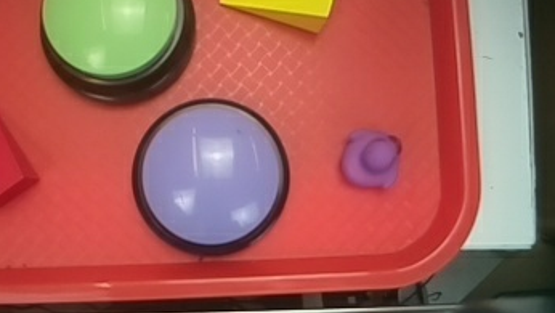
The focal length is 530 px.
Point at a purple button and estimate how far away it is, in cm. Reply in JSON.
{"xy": [212, 170], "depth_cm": 26.1}
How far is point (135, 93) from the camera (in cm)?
28.4
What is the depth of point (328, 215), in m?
0.293
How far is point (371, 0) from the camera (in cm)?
29.8
